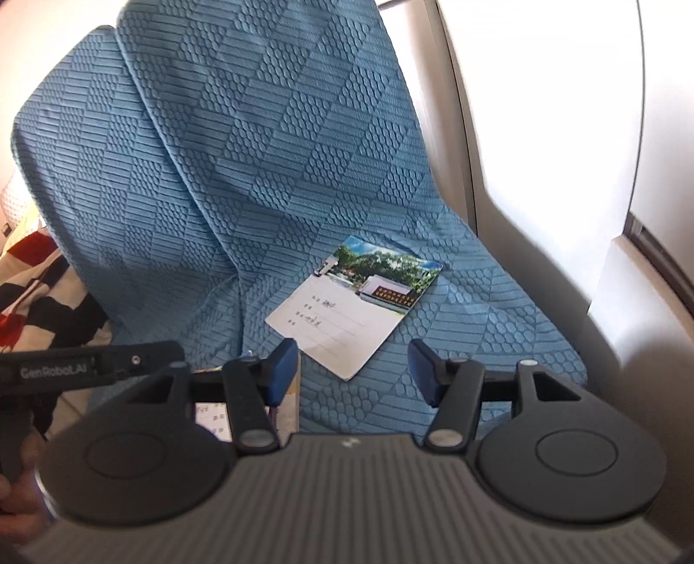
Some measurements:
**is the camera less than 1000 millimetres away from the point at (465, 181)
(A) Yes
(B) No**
(A)

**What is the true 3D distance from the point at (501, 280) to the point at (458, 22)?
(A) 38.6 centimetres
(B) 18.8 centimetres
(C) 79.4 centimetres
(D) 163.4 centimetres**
(A)

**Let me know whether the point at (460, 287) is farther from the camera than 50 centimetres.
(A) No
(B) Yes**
(A)

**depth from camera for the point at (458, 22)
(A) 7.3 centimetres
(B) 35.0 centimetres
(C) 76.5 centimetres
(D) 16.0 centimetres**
(B)

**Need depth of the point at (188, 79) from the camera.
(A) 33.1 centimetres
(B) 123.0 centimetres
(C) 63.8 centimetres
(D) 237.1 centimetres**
(A)

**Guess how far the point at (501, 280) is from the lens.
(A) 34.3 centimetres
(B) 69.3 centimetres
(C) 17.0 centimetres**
(A)

